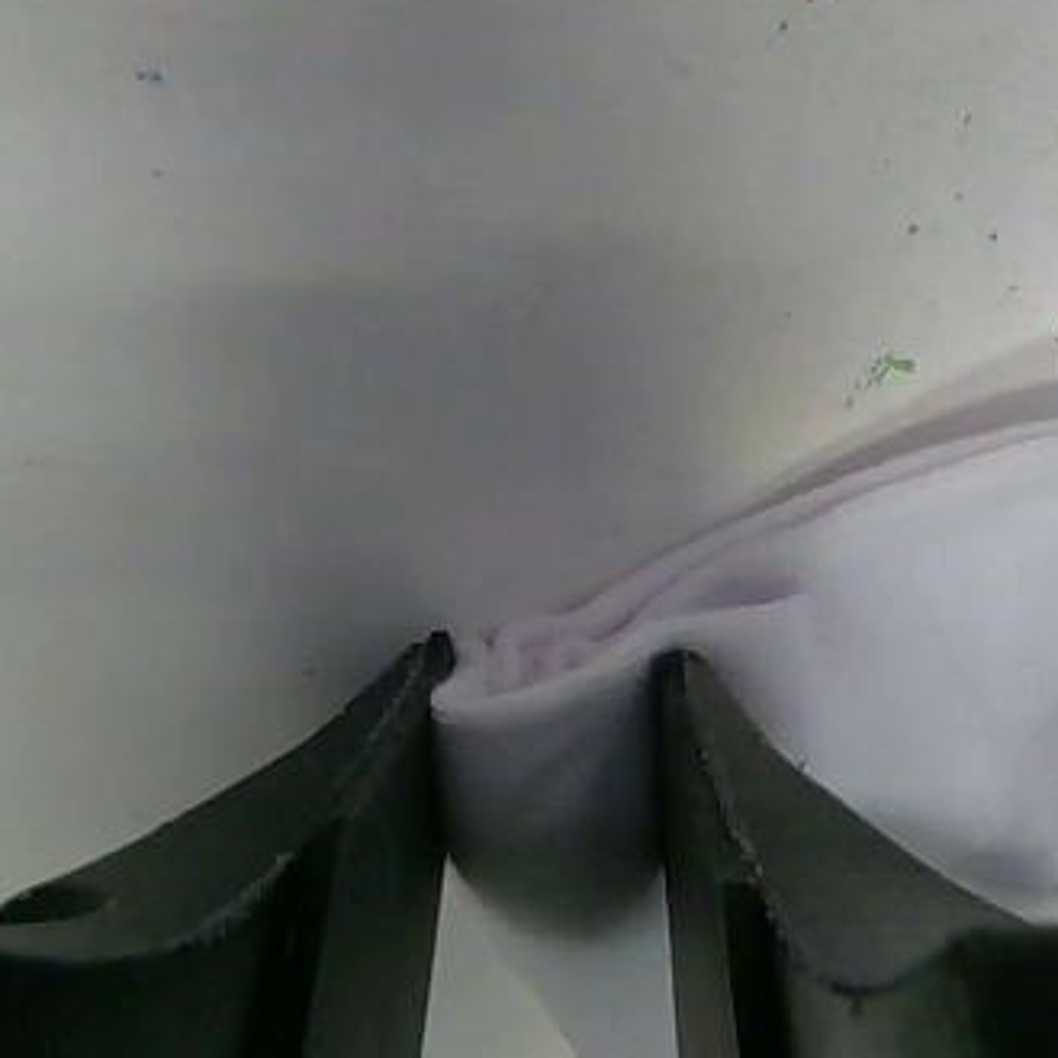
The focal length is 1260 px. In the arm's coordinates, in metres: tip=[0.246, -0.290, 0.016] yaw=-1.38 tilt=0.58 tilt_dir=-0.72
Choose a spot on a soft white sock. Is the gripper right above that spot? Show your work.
Soft white sock: pixel (1014, 628)
Spot straight below the gripper: (556, 675)
Gap right in the image ≈ 0.079 m
Gap up in the image ≈ -0.020 m, after correcting for the viewing angle (in raw pixels, the point is above the landing spot)
Image right, in the arm's axes = (cos(yaw), sin(yaw)) = (cos(-1.38), sin(-1.38)) = (0.190, -0.982)
Image up, in the arm's axes = (-sin(yaw), cos(yaw)) = (0.982, 0.190)
Move = gap right × image right + gap up × image up = 0.079 × (0.190, -0.982) + (-0.020) × (0.982, 0.190) = (-0.005, -0.081) m
Target = tip + move = (0.246, -0.290) + (-0.005, -0.081) = (0.241, -0.371) m
Length of the move = √((-0.005)² + (-0.081)²) = 0.081 m
Lined up (within 0.02 m)? 0.081 ≥ 0.02, so no
